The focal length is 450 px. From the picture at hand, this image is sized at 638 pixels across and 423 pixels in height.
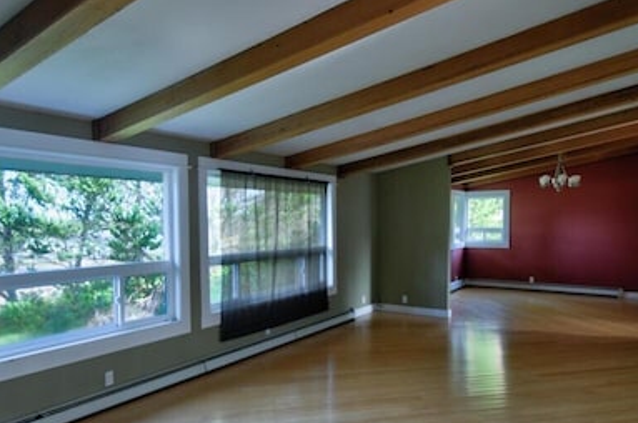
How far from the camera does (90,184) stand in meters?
3.64

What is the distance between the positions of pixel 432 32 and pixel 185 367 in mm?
3416

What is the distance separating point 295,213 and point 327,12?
3400 mm

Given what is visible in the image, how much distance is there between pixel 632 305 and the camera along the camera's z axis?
7.23 meters

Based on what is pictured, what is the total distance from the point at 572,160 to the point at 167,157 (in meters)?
7.10

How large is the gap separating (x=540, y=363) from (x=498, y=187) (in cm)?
553

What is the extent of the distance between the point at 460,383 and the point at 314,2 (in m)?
3.34

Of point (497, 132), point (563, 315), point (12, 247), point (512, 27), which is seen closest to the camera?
point (512, 27)

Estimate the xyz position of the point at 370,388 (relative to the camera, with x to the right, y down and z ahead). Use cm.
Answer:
(46, 154, 389)

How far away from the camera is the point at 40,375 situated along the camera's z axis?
3.18 m

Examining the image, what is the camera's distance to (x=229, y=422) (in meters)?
3.29

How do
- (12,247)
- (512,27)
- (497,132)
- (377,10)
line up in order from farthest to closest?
(497,132) > (12,247) > (512,27) > (377,10)

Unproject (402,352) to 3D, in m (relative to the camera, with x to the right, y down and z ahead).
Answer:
(0.93, 1.56, 4.94)

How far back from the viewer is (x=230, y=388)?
3.94 metres

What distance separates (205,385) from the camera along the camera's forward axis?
4.03 meters

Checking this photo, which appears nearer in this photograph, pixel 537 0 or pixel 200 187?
pixel 537 0

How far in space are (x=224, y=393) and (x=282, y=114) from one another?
7.88 ft

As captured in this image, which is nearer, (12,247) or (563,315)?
(12,247)

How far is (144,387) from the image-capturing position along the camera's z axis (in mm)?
3771

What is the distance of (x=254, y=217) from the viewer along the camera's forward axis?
4861 millimetres

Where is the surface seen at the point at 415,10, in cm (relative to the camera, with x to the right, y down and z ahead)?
(44, -90, 201)

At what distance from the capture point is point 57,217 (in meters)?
3.42
